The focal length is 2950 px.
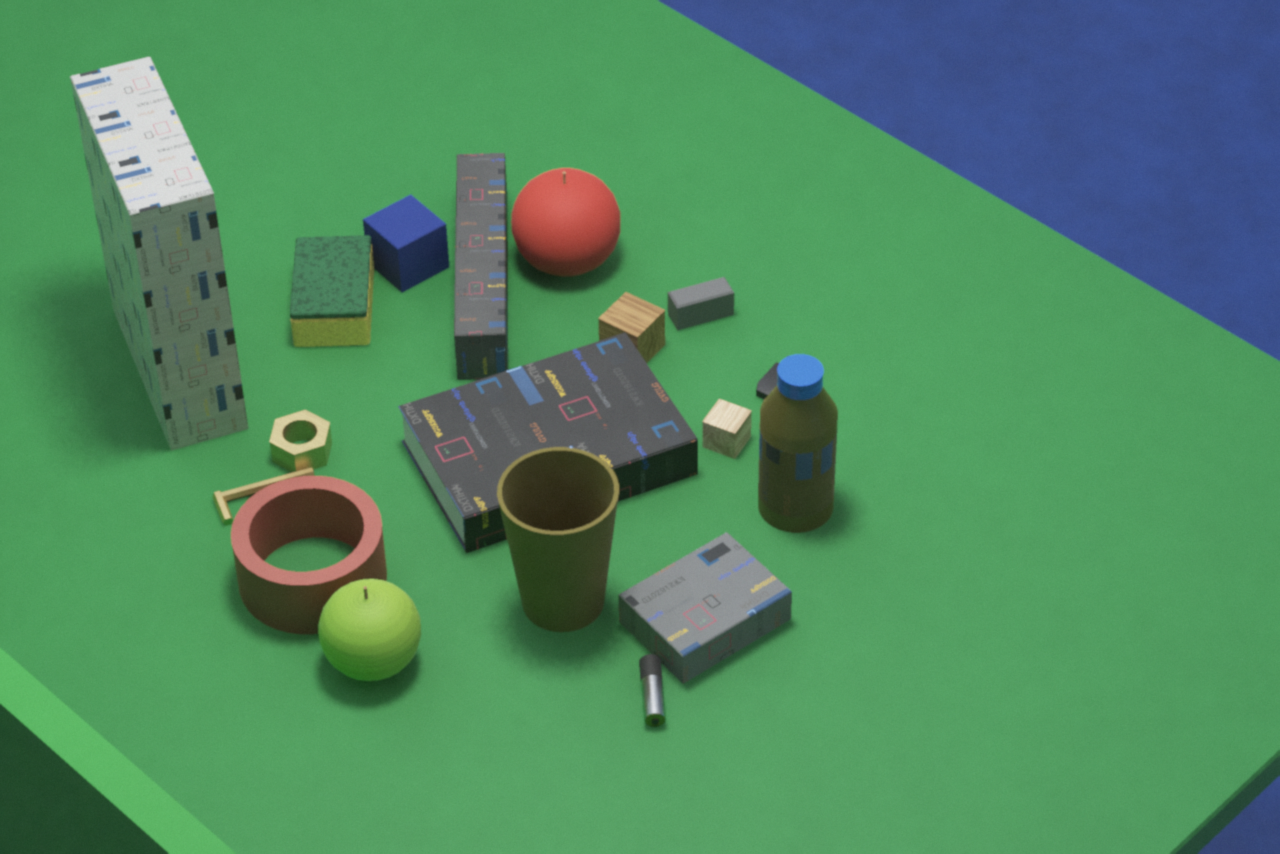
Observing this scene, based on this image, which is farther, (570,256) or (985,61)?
(985,61)

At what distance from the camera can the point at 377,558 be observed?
6.371 ft

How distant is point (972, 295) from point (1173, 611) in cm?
33.0

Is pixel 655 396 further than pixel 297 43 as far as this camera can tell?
No

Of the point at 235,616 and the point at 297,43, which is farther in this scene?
the point at 297,43

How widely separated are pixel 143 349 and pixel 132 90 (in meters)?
0.181

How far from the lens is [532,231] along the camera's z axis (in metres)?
2.147

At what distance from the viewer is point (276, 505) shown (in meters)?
1.972

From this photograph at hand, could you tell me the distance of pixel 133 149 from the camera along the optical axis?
6.432 ft

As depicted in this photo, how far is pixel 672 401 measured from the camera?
2046 millimetres

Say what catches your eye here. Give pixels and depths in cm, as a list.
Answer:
- sponge (332, 291): 213.3 cm
- cup (571, 556): 187.9 cm

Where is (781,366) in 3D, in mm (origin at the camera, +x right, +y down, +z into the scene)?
(93, -40, 1935)

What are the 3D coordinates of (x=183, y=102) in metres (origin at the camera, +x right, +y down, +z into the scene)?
(-0.362, -0.258, 2.346)

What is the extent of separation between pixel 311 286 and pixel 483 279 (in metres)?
0.126

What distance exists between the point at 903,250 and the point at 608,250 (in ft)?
0.736

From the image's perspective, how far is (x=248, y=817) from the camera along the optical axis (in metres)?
1.836

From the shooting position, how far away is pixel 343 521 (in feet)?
6.518

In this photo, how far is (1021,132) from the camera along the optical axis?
135.62 inches
